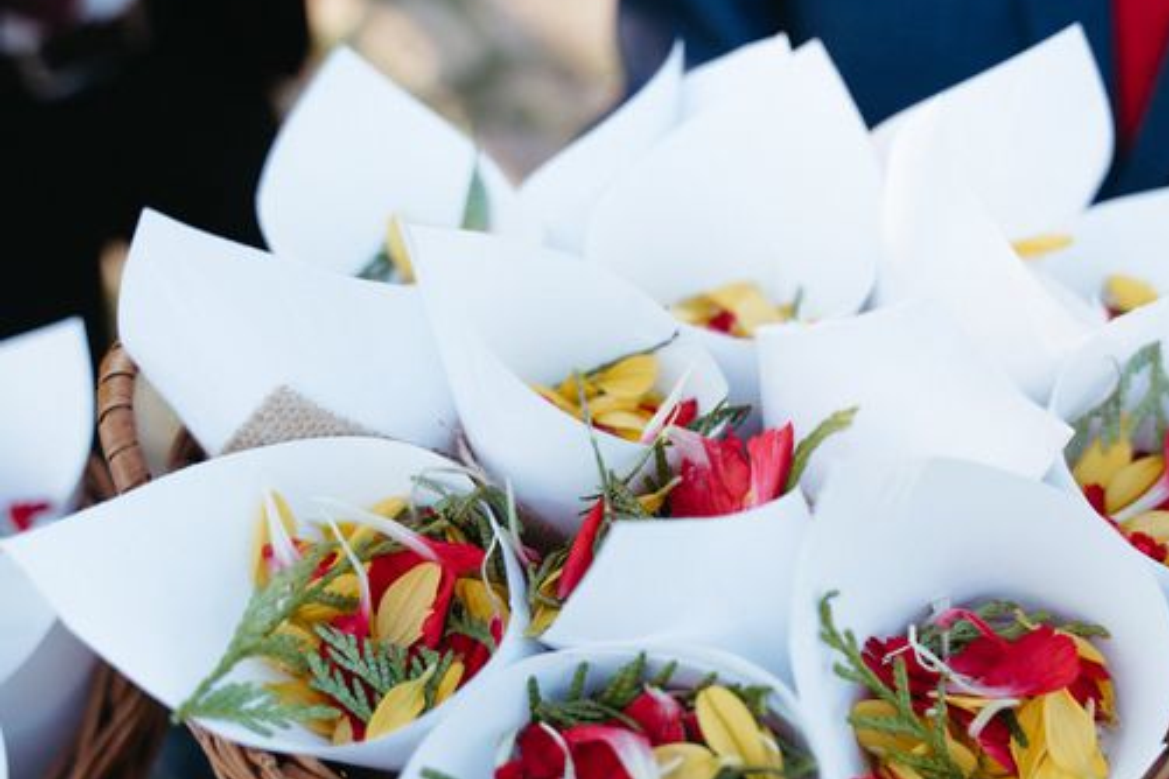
Taking depth into account, what's the distance between the rolled paper cone located at (474, 756) and the red flower petal located at (1020, 663)? [inches] No need to be exact.
Answer: 4 in.
Please give distance of the spot at pixel (1137, 712) from the spot at pixel (612, 593). [inches] No need to be exact.
Answer: 4 in.
Tell me how far it is between the spot at pixel (773, 591) and the spot at pixel (570, 763). [inches] No need to be exact.
Answer: 2 in.
I want to know how far the red flower petal located at (1020, 663) is from the camera. [inches] No need to be exact.
Answer: 17 in.
Tell me the distance from the camera to the spot at pixel (612, 593). [inches] No need to be exact.
Answer: 16 in.
From the camera, how far is the spot at pixel (773, 591)? [inches] No need to be exact.
Answer: 17 in.
Report the depth value at the yellow flower petal located at (738, 740). [inches] No need to be exact.
Answer: 16 in.
